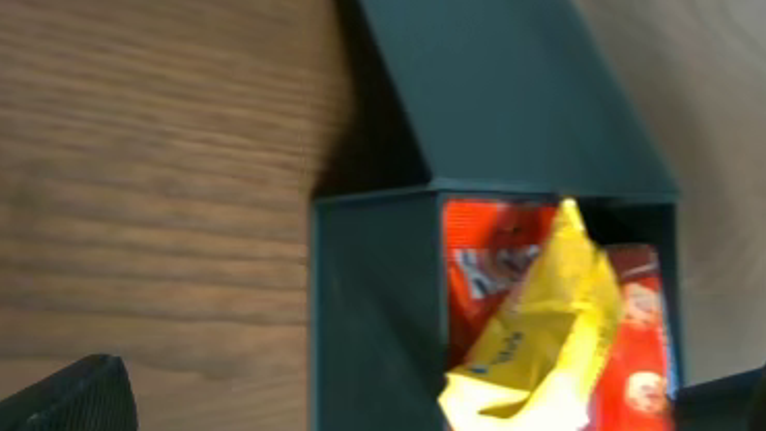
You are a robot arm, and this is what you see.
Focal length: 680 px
**If the lid is the target, is a leftward correction in the camera view the wrong move?**
yes

**If the gripper needs to retreat from the lid, does it go left or right from the camera's viewpoint?**
left

